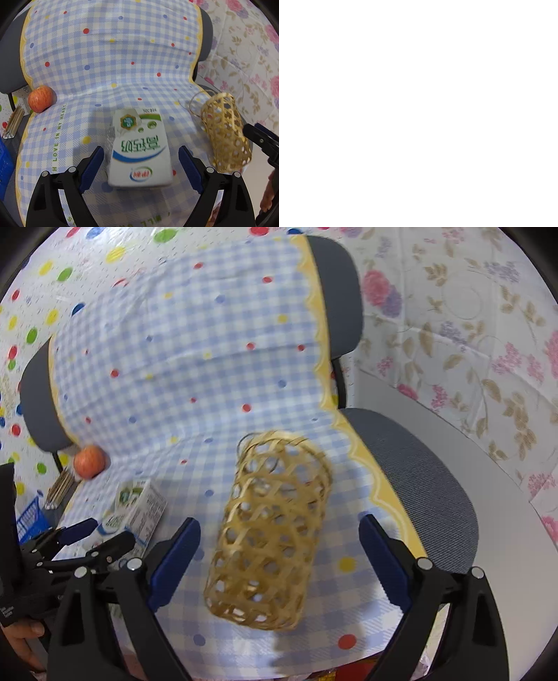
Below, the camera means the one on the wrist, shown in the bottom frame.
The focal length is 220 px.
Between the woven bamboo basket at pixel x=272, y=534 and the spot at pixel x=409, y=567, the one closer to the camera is the spot at pixel x=409, y=567.
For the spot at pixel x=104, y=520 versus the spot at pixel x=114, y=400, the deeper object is the spot at pixel x=114, y=400.
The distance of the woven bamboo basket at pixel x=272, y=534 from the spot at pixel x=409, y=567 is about 78 millimetres.
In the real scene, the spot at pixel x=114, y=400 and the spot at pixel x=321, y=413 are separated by 382 millimetres, point to point.
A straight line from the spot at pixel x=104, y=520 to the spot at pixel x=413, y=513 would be 342 millimetres long.
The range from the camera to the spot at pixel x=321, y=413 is 360 millimetres.
